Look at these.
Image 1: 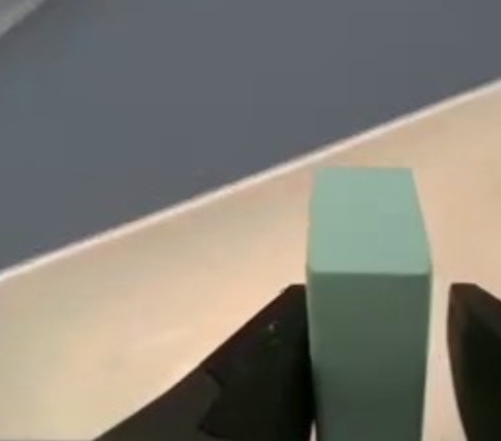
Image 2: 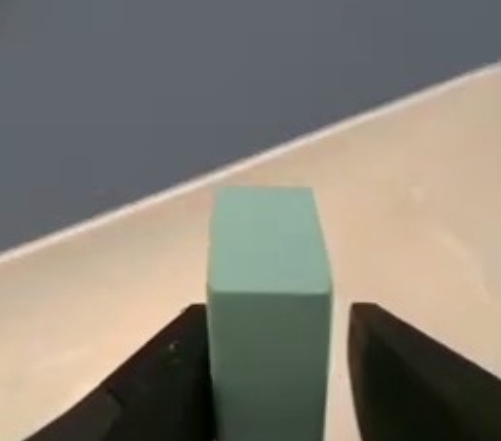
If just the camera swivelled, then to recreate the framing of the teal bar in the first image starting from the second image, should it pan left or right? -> left
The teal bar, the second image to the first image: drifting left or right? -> right
